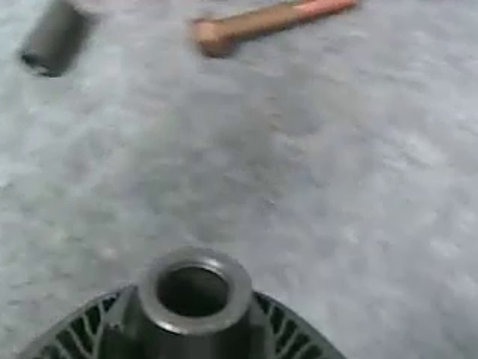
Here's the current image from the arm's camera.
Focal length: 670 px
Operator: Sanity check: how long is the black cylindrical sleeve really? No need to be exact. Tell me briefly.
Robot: 35 mm end to end.
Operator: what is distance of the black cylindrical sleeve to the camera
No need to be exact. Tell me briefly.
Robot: Its depth is about 298 mm.
